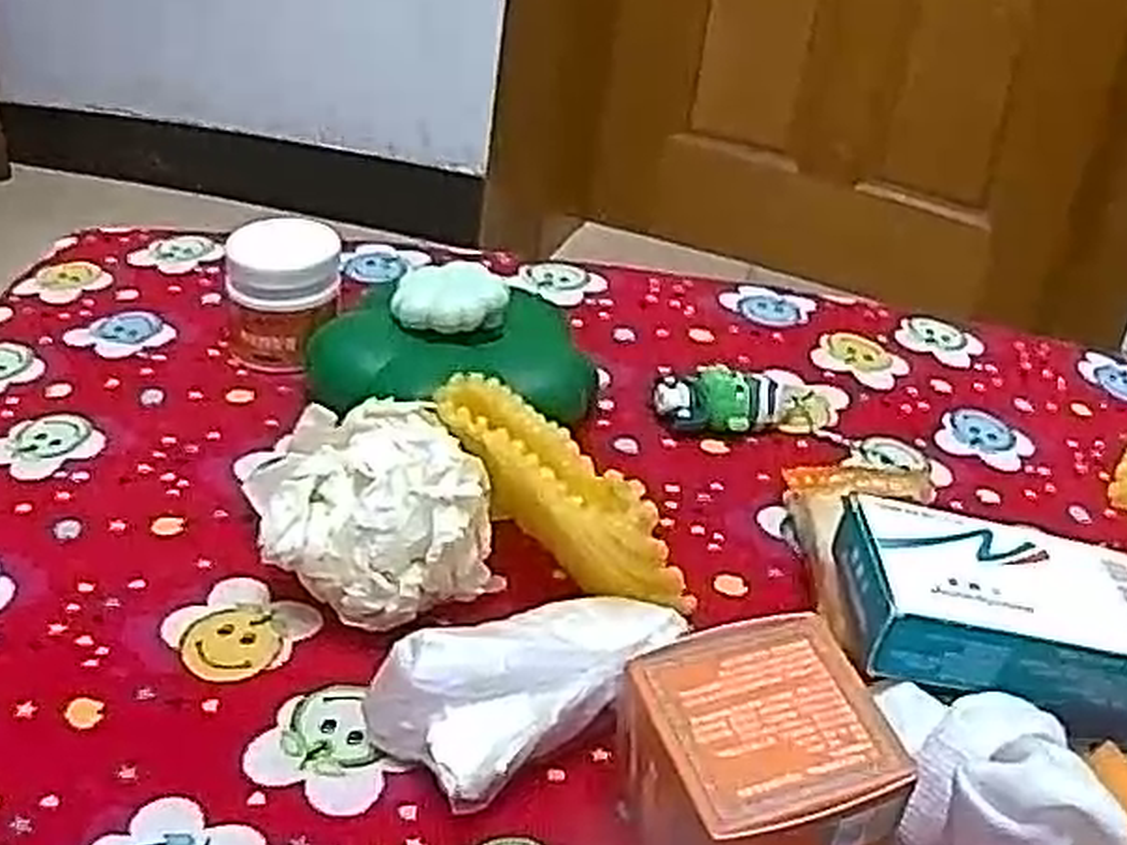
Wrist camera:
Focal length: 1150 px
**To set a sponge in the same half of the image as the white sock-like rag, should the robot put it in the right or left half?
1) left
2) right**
2)

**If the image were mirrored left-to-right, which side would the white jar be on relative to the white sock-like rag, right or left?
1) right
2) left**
1)

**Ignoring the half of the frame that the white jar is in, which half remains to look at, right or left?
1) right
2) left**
1)

